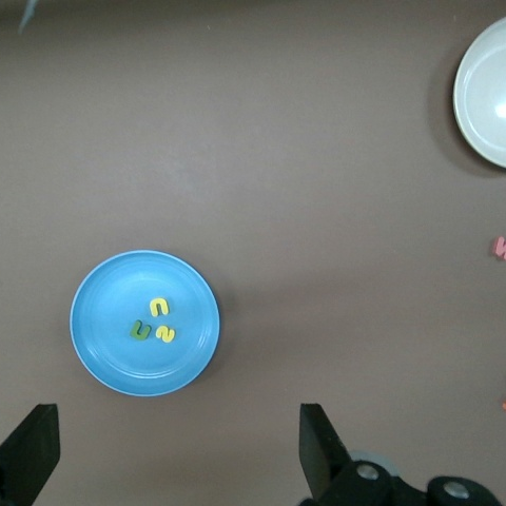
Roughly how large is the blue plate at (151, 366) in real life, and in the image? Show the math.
Actual size ≈ 19.7 cm
Opposite edges: (71, 323), (218, 323)
Size in pixels = 218 - 71 = 147 px
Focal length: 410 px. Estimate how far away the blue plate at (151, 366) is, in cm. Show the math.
Distance = focal length · actual size / size in pixels = 410 · 19.7 / 147 = 54.9 cm
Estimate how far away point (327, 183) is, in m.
0.555
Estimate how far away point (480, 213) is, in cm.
56.2
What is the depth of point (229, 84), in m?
0.541
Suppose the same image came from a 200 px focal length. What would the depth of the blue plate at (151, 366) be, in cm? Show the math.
Distance = focal length · actual size / size in pixels = 200 · 19.7 / 147 = 26.8 cm
